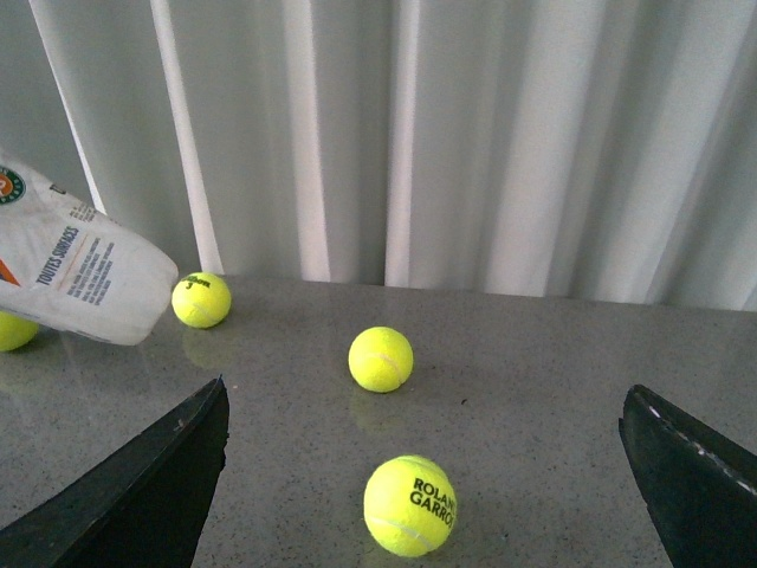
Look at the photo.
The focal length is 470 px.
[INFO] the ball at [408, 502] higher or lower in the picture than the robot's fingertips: lower
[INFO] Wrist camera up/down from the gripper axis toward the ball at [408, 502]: down
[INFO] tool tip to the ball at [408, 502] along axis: 122 millimeters
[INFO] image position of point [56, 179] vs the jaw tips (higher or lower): higher
